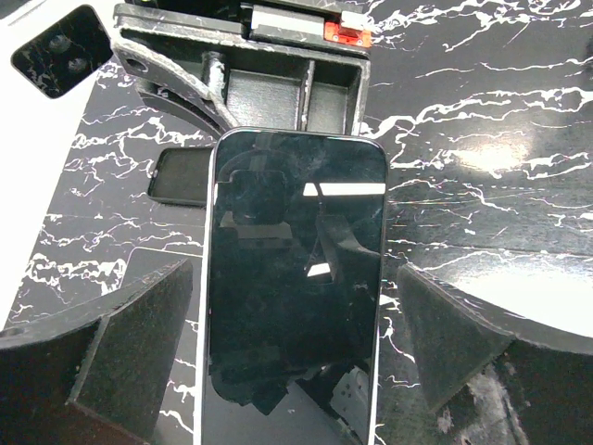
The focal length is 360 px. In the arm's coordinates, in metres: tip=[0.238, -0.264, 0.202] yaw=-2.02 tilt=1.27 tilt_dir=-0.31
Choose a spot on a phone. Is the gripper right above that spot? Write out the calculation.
Phone: pixel (287, 373)
Spot straight below the gripper: (293, 272)
Gap right in the image ~ -0.005 m
Gap up in the image ~ -0.039 m
Image right, in the arm's axes = (cos(yaw), sin(yaw)) = (cos(-2.02), sin(-2.02)) = (-0.434, -0.901)
Image up, in the arm's axes = (-sin(yaw), cos(yaw)) = (0.901, -0.434)
Move = gap right * image right + gap up * image up = -0.005 * (-0.434, -0.901) + (-0.039) * (0.901, -0.434) = (-0.033, 0.021) m
Goal = tip + move = (0.238, -0.264) + (-0.033, 0.021) = (0.205, -0.243) m
Length of the move = sqrt((-0.033)**2 + 0.021**2) = 0.039 m
Lined up (within 0.02 m)? 0.039 >= 0.02, so no
